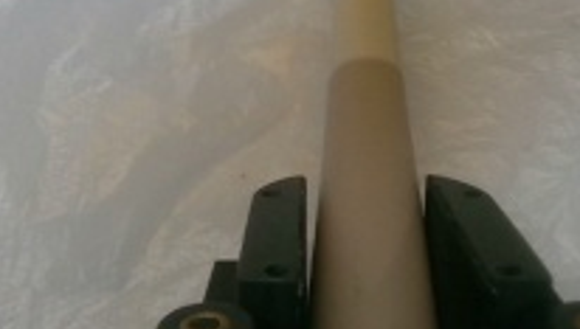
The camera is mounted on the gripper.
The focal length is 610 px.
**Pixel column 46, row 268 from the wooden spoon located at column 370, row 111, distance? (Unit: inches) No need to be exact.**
3 in or so.

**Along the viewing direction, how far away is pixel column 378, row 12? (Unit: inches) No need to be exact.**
Roughly 6 in.

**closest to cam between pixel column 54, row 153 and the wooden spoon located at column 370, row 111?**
The wooden spoon located at column 370, row 111 is nearer.

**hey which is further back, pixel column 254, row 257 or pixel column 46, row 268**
The farther one is pixel column 46, row 268.

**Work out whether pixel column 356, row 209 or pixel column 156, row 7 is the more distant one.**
It's pixel column 156, row 7.

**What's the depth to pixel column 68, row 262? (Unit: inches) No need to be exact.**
5 in, roughly.

